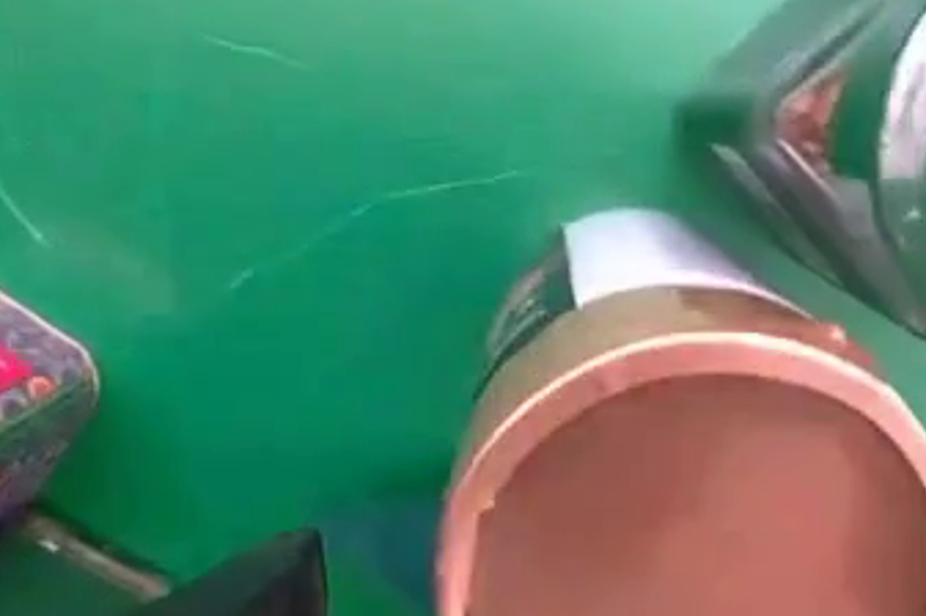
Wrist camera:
Question: For a straight-on approach to the tan-topped jar at (699, 565), what lateral and vertical repositioning does the gripper need first? Report lengths in mm.
Answer: 6 millimetres to the right and 3 millimetres up, roughly.

Question: Please tell me the depth of the tan-topped jar at (699, 565) as seen from the camera. Report lengths in mm.
Answer: Maybe 103 millimetres.

